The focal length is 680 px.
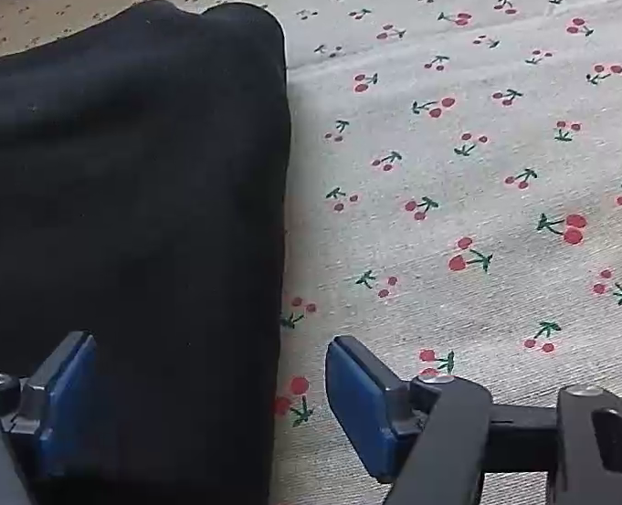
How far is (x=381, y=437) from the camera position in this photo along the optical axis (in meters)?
0.104

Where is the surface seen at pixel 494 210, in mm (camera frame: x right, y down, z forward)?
(66, -14, 236)

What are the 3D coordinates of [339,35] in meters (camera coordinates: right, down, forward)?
(0.016, -0.111, 0.338)

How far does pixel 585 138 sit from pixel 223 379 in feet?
0.538

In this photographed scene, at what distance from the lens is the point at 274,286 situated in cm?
21.1

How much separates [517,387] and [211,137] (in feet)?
0.445

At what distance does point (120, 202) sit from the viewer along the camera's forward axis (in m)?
0.227

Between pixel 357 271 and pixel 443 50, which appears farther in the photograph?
pixel 443 50

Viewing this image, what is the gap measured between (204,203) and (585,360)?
0.130m

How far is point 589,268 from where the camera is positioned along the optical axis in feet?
0.688

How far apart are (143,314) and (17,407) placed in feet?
0.298

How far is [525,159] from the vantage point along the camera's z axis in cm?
24.8

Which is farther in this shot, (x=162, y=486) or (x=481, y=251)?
(x=481, y=251)

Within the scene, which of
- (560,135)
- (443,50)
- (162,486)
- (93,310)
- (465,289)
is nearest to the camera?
(162,486)

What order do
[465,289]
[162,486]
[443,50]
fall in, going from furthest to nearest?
[443,50] > [465,289] > [162,486]

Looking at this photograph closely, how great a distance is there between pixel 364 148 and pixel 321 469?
5.40 inches

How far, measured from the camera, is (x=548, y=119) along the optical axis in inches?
10.13

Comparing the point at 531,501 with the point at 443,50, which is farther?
the point at 443,50

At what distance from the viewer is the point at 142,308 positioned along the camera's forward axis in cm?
19.4

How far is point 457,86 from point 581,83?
0.055 m

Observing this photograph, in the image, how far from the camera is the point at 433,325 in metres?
0.214

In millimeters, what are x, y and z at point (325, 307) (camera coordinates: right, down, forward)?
(5, 18, 230)

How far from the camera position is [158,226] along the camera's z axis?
21.6 cm
